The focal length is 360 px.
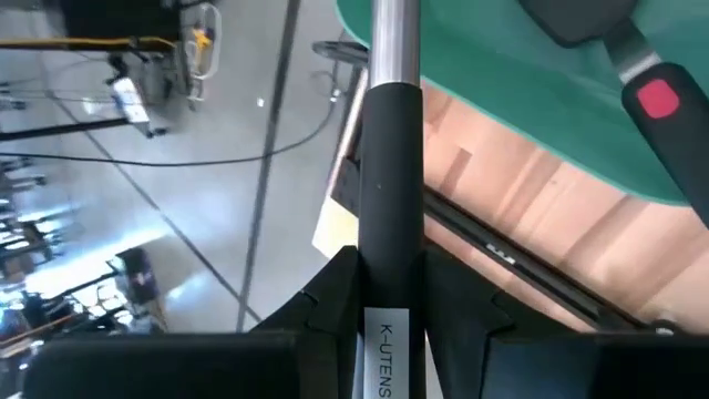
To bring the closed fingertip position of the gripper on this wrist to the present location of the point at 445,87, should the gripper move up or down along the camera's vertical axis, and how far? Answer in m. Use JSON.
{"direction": "up", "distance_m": 0.090}

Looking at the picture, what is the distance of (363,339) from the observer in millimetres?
92

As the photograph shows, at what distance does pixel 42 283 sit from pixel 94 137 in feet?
7.157

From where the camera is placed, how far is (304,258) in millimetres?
1916

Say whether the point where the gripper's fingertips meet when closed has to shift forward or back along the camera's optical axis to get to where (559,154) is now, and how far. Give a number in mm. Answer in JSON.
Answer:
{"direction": "forward", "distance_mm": 83}

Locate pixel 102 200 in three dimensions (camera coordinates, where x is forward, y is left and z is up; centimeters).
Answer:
(360.0, 258.3, 3.0)

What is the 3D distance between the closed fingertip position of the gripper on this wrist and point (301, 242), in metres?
1.808

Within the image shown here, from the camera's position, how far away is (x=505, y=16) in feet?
0.905

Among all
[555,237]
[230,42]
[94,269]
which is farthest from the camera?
[94,269]

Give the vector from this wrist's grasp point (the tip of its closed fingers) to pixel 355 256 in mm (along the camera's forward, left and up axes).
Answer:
(-14, 11, 5)

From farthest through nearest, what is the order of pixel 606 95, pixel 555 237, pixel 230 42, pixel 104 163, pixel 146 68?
1. pixel 104 163
2. pixel 146 68
3. pixel 230 42
4. pixel 555 237
5. pixel 606 95

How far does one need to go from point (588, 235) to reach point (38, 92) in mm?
4352

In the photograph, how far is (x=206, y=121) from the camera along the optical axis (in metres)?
2.057

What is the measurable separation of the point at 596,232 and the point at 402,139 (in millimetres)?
273

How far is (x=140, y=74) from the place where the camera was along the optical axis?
2039mm

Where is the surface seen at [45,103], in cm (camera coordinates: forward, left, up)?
(316.5, 277.7, 88.6)

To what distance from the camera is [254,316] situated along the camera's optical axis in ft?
7.999

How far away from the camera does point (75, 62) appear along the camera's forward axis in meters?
2.518

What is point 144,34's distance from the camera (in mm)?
1726

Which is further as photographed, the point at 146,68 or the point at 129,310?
the point at 129,310

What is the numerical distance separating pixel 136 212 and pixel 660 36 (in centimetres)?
363.7

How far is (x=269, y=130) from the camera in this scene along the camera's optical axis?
5.744 ft

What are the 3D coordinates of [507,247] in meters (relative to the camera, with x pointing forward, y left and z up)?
(0.338, -0.142, -0.042)

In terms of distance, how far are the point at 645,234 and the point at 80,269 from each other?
5320 millimetres

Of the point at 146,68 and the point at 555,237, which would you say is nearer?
the point at 555,237

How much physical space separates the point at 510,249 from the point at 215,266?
255.5 cm

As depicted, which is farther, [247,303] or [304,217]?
[247,303]
